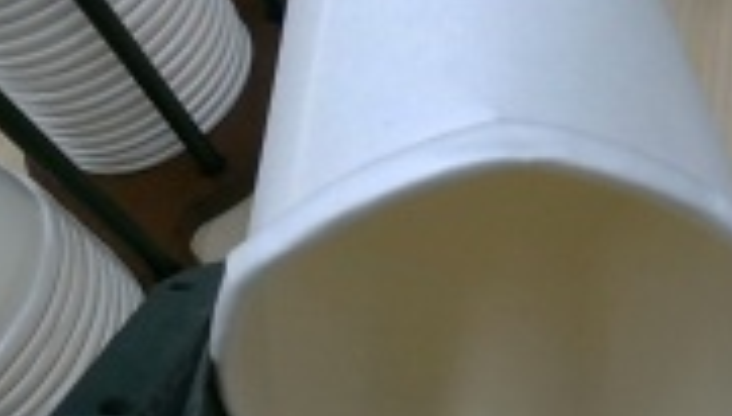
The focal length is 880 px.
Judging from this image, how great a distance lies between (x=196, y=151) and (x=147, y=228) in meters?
0.03

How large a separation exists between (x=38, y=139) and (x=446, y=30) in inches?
6.14

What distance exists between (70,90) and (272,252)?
0.651ft

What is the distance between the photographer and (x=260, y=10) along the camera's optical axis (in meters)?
0.30

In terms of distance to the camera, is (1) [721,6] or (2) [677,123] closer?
(2) [677,123]

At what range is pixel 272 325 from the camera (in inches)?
3.08

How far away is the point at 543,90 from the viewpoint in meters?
0.07

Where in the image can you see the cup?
(507, 175)

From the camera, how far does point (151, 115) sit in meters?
0.26

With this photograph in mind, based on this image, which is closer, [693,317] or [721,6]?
[693,317]

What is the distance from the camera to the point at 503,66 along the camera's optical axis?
0.07 meters

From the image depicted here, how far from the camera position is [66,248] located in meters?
0.21

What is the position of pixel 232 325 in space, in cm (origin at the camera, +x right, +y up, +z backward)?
(-1.1, -1.0, -7.6)

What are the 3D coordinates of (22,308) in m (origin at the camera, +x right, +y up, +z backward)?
(-0.076, -0.023, -0.200)

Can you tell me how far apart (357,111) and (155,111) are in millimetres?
204

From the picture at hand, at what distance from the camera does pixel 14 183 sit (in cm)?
21.1

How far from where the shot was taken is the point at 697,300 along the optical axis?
0.245 feet
